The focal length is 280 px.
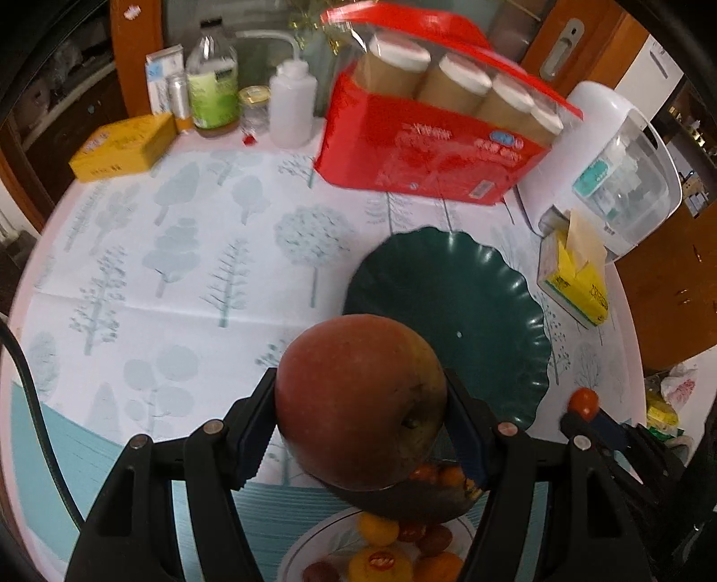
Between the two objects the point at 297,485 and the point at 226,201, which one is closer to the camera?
the point at 297,485

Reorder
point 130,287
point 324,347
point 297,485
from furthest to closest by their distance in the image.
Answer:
point 130,287, point 297,485, point 324,347

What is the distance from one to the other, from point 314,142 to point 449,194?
21.1cm

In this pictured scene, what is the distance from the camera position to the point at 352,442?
78mm

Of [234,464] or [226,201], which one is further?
[226,201]

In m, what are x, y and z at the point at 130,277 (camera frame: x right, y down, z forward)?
(-0.245, -0.028, 0.223)

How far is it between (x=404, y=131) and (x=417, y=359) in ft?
0.78

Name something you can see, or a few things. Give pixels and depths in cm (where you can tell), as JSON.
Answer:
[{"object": "white patterned dish", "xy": [314, 542]}, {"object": "large round red-and-yellow apple", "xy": [361, 408], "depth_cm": 7.9}, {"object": "tree-patterned tablecloth", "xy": [179, 269], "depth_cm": 24.1}]

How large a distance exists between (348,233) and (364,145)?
9.9 centimetres

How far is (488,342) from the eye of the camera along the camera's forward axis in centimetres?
27.5

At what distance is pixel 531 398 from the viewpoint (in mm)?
240

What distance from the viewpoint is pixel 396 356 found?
0.09 meters

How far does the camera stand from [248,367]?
22.1cm

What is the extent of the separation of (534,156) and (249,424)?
388 mm

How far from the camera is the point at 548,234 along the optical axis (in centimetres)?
35.9

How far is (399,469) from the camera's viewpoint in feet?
0.27

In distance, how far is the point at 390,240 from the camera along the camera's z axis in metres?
0.28

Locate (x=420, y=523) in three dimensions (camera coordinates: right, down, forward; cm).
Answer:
(4.8, 16.8, 15.7)
